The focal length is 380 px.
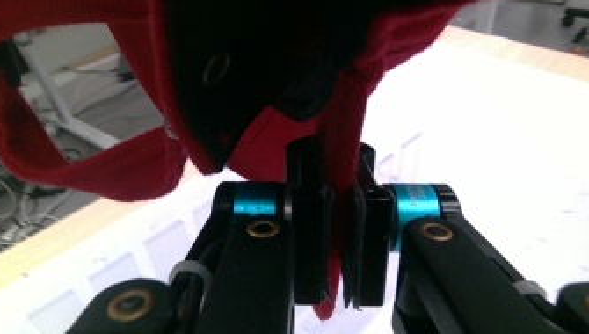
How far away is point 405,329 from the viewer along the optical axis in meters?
0.075

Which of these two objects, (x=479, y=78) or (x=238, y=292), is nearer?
(x=238, y=292)

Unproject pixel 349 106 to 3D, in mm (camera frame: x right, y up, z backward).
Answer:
(12, 13, -81)

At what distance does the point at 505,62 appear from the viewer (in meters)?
0.520

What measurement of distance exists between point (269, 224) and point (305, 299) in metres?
0.022

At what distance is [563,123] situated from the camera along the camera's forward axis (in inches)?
16.14

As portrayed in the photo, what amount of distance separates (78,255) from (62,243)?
4.6 centimetres

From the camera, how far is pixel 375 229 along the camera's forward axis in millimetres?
83

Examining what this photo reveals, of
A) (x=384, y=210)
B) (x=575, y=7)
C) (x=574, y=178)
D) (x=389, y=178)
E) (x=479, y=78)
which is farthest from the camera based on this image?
(x=575, y=7)

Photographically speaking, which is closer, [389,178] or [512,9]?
[389,178]

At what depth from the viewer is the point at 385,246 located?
84mm

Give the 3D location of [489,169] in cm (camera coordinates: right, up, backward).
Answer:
(18.9, -0.2, -37.1)

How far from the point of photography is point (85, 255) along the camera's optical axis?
13.57 inches

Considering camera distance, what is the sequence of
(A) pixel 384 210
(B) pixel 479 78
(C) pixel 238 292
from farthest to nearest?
(B) pixel 479 78 > (A) pixel 384 210 > (C) pixel 238 292

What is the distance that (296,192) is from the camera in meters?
0.082

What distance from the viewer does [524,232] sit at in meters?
0.312

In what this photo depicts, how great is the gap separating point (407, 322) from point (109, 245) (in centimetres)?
34.2

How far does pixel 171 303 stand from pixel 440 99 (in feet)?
1.534

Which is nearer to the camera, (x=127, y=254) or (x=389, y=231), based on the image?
(x=389, y=231)

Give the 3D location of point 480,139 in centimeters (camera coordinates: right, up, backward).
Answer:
(19.7, 2.9, -40.4)

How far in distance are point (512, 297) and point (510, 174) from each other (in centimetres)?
35.2

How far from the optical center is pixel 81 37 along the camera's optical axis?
1638 millimetres

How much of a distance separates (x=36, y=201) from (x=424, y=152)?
1539 millimetres
